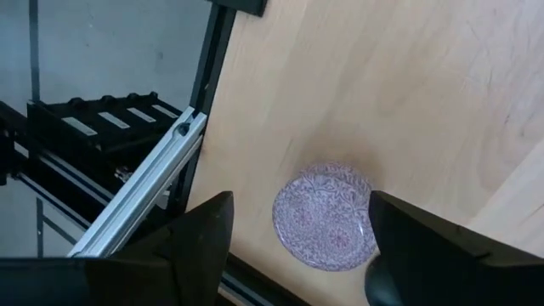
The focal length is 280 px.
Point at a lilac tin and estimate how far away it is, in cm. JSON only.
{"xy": [327, 229], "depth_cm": 15.1}
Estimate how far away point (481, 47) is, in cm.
13.4
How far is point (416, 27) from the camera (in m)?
0.143
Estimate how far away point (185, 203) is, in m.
0.245
